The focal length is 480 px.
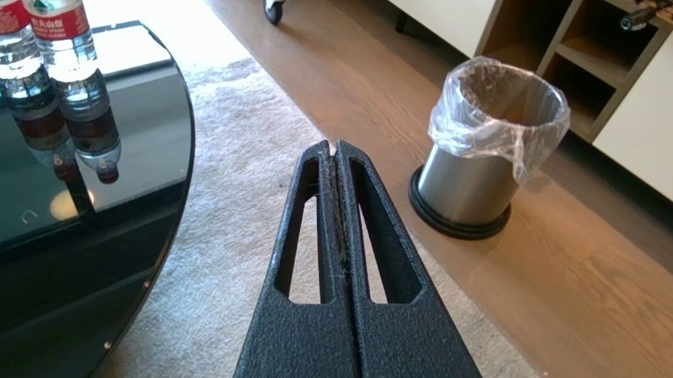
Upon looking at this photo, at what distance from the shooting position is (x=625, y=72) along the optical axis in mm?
1055

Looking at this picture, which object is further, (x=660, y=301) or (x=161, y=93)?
(x=660, y=301)

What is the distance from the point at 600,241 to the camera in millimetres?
1102

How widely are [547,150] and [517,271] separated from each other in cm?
27.4

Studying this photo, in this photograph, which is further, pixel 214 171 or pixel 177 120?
pixel 214 171

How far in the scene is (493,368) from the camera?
0.864 metres

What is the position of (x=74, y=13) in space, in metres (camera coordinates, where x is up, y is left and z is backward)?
(0.195, 0.291, -0.502)

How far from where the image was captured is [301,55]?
1475 mm

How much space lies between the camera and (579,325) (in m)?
0.951

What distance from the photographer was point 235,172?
1.088 metres

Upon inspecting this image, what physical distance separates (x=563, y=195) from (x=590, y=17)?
403 millimetres

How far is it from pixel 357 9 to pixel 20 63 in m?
1.359

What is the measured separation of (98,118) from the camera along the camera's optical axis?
0.521 metres

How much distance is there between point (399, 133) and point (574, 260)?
0.502m

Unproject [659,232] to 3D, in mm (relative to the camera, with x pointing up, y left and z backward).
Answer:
(-98, -722, -1142)

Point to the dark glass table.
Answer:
[43,205]

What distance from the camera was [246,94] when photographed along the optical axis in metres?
1.282
